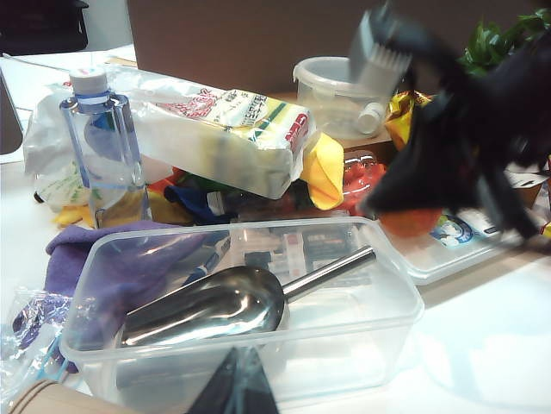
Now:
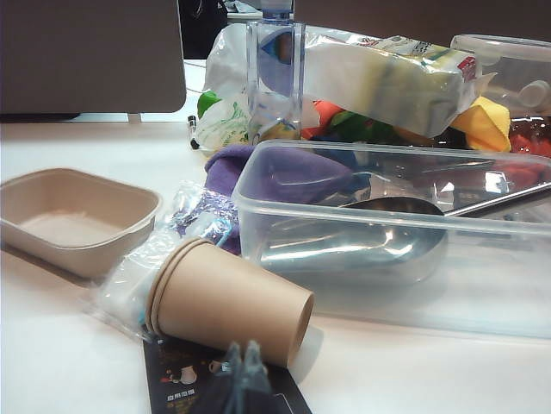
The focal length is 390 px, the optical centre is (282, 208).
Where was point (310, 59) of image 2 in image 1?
[142, 129]
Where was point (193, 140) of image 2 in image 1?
[36, 194]
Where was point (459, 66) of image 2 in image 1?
[287, 137]
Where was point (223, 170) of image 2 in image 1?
[65, 259]
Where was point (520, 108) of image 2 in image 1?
[358, 135]
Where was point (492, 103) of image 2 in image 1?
[329, 142]
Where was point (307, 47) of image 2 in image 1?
[137, 117]
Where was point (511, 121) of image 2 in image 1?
[345, 163]
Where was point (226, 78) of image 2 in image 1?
[52, 156]
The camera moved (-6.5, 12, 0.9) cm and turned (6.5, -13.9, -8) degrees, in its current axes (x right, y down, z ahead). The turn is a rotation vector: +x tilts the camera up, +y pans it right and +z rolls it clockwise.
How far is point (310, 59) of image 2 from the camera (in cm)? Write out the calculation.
In image 1: (142, 129)
Lens distortion: small
Corrected for the turn = (142, 129) rotated by (-6.5, 13.9, 8) degrees = (252, 166)
Disparity in y = 166 - 59 = 107 px
Pixels from centre = 166 - 208 = -42 px
Depth = (focal length * move down - pixels from centre * move ahead) / disparity = (390 * 12 - (-42) * 0.9) / 107 = (4680 - (-37.8)) / 107 = 4717.8 / 107 = 44.1 cm
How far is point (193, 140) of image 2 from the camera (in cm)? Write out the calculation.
In image 1: (36, 194)
Lens distortion: small
Corrected for the turn = (36, 194) rotated by (-6.5, 13.9, 8) degrees = (154, 213)
Disparity in y = 213 - 140 = 73 px
Pixels from centre = 213 - 208 = 5 px
Depth = (focal length * move down - pixels from centre * move ahead) / disparity = (390 * 12 - 5 * 0.9) / 73 = (4680 - 4.5) / 73 = 4675.5 / 73 = 64.0 cm
